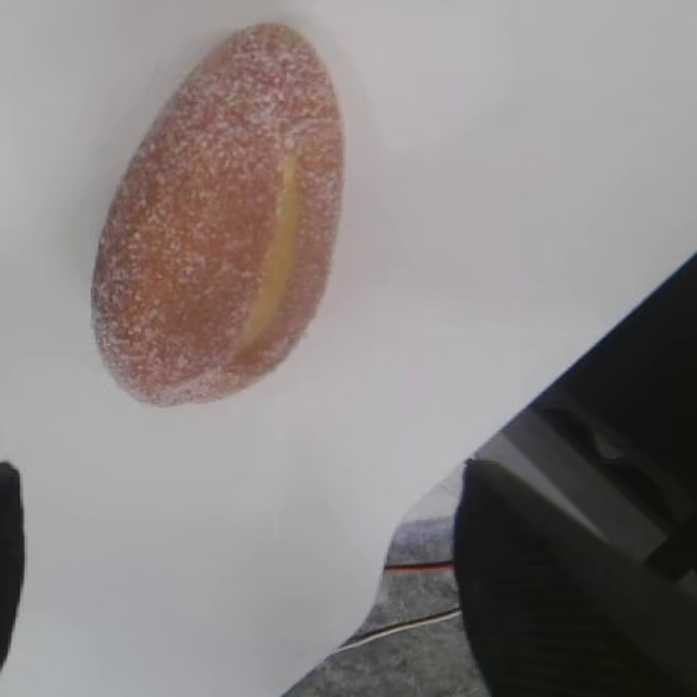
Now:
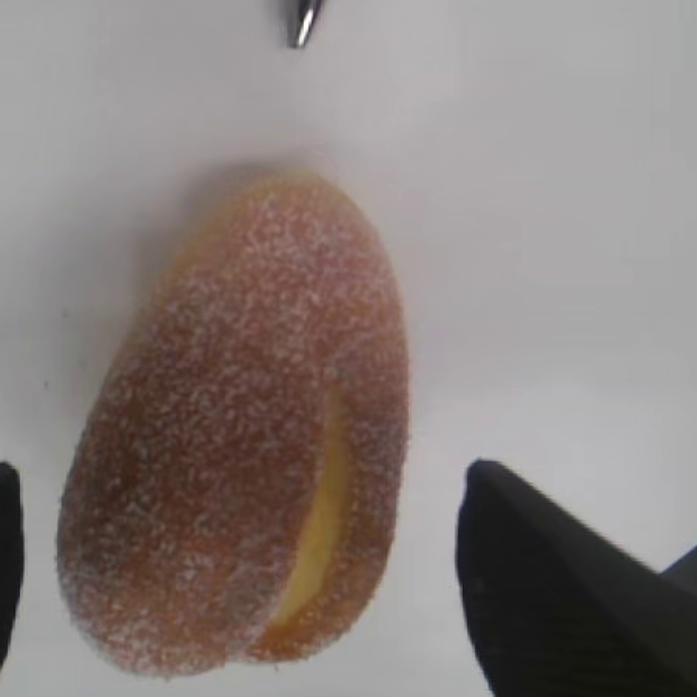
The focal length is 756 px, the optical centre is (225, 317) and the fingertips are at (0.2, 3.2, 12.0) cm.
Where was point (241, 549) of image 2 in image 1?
[225, 251]
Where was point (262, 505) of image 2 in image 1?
[240, 218]
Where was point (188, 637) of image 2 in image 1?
[186, 326]
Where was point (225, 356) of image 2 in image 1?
[218, 117]
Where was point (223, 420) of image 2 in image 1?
[216, 157]
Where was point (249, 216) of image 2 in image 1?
[237, 39]
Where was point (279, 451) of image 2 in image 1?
[252, 182]
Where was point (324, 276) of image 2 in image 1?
[287, 81]
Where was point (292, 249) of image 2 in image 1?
[265, 58]
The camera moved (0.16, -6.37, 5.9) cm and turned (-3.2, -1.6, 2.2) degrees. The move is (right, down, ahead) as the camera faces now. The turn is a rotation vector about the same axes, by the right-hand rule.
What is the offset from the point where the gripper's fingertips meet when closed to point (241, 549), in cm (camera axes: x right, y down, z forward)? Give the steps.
Same point in image 1: (225, 251)
Lens distortion: small
Corrected for the turn = (225, 251) rotated by (3.2, 1.6, -2.2) degrees = (243, 208)
Disparity in y = 208 - 549 = -341 px
Pixels from centre = 208 - 317 = -109 px
Depth = (focal length * move down - pixels from centre * move ahead) / disparity = (756 * (-6.37) - (-109) * 5.9) / (-341) = (-4815.72 - (-643.1)) / (-341) = -4172.62 / (-341) = 12.2 cm
Right of the camera = (x - centre x) * depth / focal length = (241 - 225) * 12.2 / 756 = 0.3 cm
Down from the camera = (y - centre y) * depth / focal length = (549 - 317) * 12.2 / 756 = 3.7 cm
From the fingertips = (right, down, depth) - fingertips = (0.3, 3.7, 12.2) - (0.2, 3.2, 12.0) = (0.1, 0.5, 0.2) cm
Is that point where the fingertips would close? yes
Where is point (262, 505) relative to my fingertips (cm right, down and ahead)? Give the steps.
Same point in image 1: (240, 218)
Lens distortion: small
Corrected for the turn = (240, 218) rotated by (3.2, 1.6, -2.2) degrees = (257, 174)
Disparity in y = 174 - 505 = -331 px
Pixels from centre = 174 - 317 = -143 px
Depth = (focal length * move down - pixels from centre * move ahead) / disparity = (756 * (-6.37) - (-143) * 5.9) / (-331) = (-4815.72 - (-843.7)) / (-331) = -3972.02 / (-331) = 12.0 cm
Right of the camera = (x - centre x) * depth / focal length = (262 - 225) * 12.0 / 756 = 0.6 cm
Down from the camera = (y - centre y) * depth / focal length = (505 - 317) * 12.0 / 756 = 3.0 cm
From the fingertips = (right, down, depth) - fingertips = (0.6, 3.0, 12.0) - (0.2, 3.2, 12.0) = (0.4, -0.2, 0.0) cm
Is that point where the fingertips would close? yes
